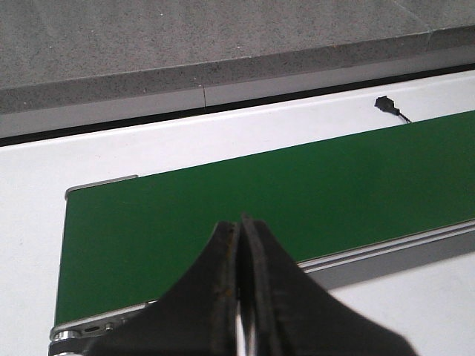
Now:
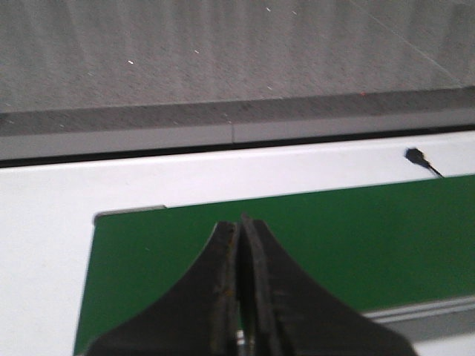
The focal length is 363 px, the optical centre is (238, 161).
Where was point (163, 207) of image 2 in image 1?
[135, 176]
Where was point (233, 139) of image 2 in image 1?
[204, 103]
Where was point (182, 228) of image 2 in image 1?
[157, 196]
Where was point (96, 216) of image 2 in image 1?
[68, 192]
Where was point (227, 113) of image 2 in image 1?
[196, 76]
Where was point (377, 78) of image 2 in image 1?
[346, 28]
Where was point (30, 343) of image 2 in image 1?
[17, 319]
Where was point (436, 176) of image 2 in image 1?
[405, 122]
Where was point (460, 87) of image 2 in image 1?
[428, 32]
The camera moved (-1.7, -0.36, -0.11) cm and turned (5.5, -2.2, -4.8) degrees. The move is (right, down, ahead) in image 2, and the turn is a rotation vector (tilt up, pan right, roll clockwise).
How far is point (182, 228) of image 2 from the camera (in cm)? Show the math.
In image 1: (157, 196)
Lens distortion: small
With the camera's turn undone = (157, 196) rotated by (-5.5, 2.2, 4.8) degrees = (166, 225)
Parallax in x = 166 - 182 = -16 px
Pixels from centre = 166 - 238 = -72 px
Depth = (focal length * move right - pixels from centre * move ahead) / parallax = (363 * (-1.7) - (-72) * (-0.11)) / (-16) = (-617.1 - 7.92) / (-16) = -625.02 / (-16) = 39.1 cm
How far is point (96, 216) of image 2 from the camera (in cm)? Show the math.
In image 1: (68, 192)
Lens distortion: small
With the camera's turn undone = (68, 192) rotated by (-5.5, 2.2, 4.8) degrees = (80, 213)
Parallax in x = 80 - 96 = -16 px
Pixels from centre = 80 - 238 = -158 px
Depth = (focal length * move right - pixels from centre * move ahead) / parallax = (363 * (-1.7) - (-158) * (-0.11)) / (-16) = (-617.1 - 17.38) / (-16) = -634.48 / (-16) = 39.7 cm
